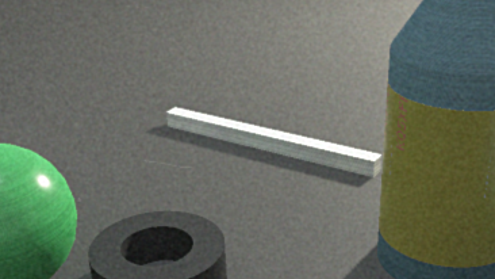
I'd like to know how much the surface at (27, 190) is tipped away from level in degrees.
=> About 50°.
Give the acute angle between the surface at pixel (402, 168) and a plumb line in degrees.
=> About 0°.
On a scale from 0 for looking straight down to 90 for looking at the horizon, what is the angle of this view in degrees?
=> About 65°.
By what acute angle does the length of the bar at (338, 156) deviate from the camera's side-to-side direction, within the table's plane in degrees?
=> About 33°.
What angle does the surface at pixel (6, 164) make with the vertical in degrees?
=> About 66°.
